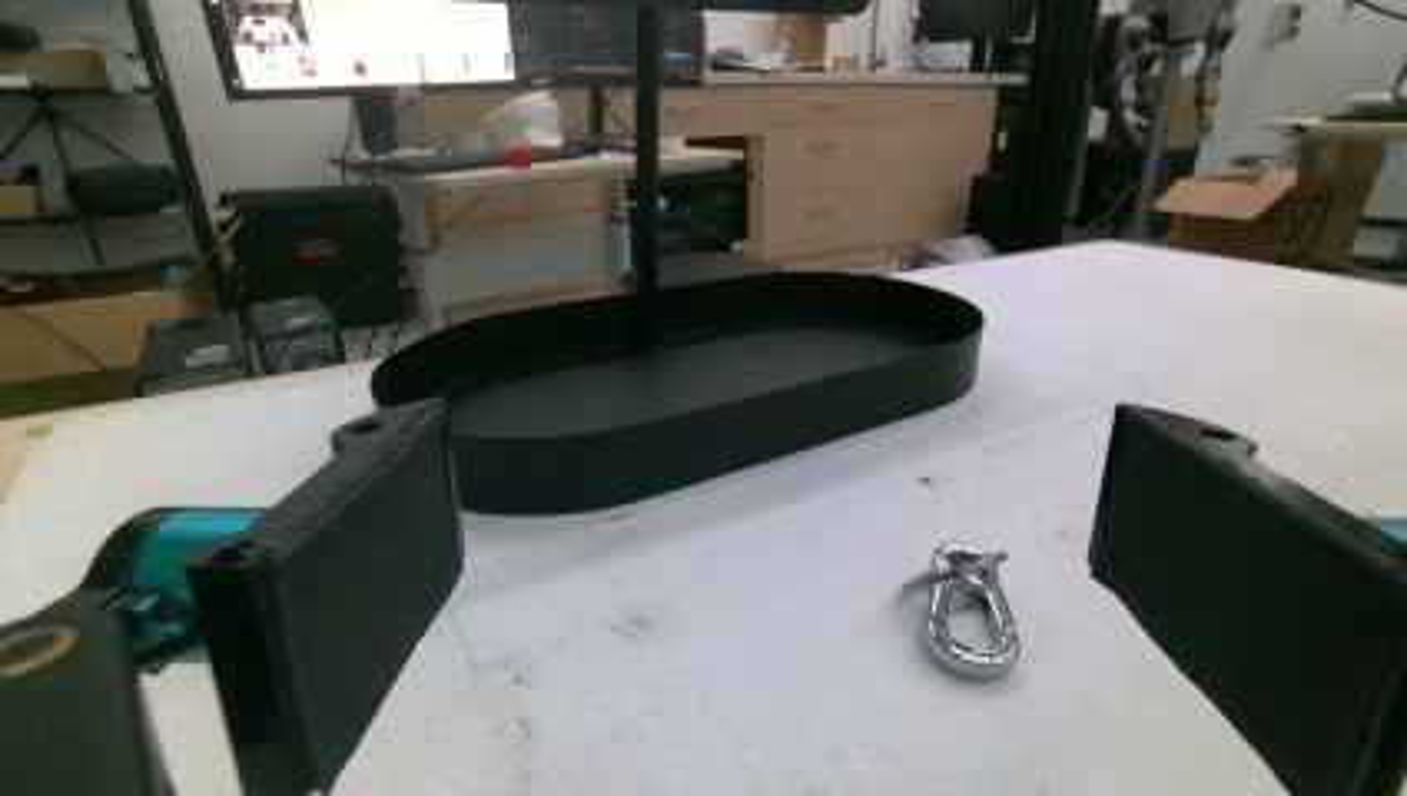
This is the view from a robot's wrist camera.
If I push the carabiner from its right side, will it move toward the centre or away from the centre of the photo?
A. away from the centre B. toward the centre
B
If the hand sits mid-frame, which side of it, left or right, has less room to spare because of the carabiner?
A. left B. right
B
